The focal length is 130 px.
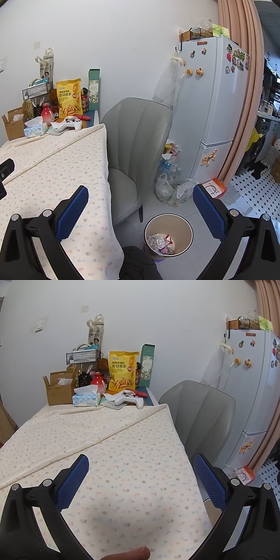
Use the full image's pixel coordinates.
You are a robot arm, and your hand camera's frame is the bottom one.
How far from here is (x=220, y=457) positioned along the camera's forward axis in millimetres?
1110

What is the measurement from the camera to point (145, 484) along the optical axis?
300mm

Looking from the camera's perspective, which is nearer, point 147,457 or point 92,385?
point 147,457

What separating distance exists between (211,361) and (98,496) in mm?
1319

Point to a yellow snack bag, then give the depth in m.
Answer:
[122,372], 0.849 m

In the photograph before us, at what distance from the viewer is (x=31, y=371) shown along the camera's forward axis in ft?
2.963

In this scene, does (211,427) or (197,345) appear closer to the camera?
(211,427)

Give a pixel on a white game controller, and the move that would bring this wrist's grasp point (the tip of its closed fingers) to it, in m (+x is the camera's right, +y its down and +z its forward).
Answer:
[129, 398], offset (-0.057, -0.143, 0.551)

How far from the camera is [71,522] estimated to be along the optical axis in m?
0.182

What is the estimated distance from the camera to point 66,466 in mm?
316

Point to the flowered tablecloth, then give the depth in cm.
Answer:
(106, 452), 38.6 cm

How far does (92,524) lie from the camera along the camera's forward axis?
190 mm

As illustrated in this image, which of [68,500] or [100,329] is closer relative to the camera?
[68,500]

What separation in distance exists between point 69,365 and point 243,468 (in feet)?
6.159

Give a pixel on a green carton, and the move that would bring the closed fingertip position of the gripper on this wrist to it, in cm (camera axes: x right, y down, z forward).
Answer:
[147, 366], offset (5.6, -45.6, 85.1)

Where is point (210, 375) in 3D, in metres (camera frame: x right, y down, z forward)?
(0.668, -0.421, 1.083)

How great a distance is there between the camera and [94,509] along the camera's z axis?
0.224m

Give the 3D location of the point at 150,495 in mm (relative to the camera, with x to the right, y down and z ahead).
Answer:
(24, 174, 270)

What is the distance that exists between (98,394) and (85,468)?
62.4 cm

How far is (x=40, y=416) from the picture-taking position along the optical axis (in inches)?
19.60

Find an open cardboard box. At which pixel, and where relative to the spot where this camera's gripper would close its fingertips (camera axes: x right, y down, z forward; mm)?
(60, 389), offset (-431, -194, 481)

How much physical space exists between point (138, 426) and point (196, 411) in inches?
14.94

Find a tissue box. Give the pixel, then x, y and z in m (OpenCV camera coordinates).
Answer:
(86, 399), at (-0.268, -0.100, 0.624)
